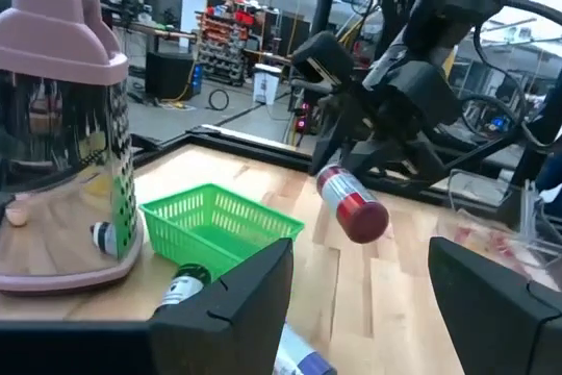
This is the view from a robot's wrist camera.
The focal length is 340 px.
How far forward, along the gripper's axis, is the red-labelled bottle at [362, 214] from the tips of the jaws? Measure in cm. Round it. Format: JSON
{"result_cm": 13}
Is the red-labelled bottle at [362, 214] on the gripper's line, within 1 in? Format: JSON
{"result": false}
